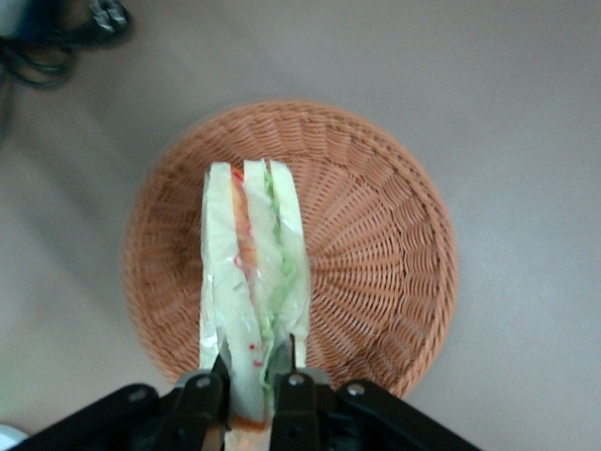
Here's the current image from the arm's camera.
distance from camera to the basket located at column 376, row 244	34.1 centimeters.
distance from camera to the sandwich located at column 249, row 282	14.0 centimeters.
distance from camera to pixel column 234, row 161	34.8 centimeters.
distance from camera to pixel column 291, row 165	34.7 centimeters.
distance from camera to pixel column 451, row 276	29.6 centimeters.
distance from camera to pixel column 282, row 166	17.2 centimeters.
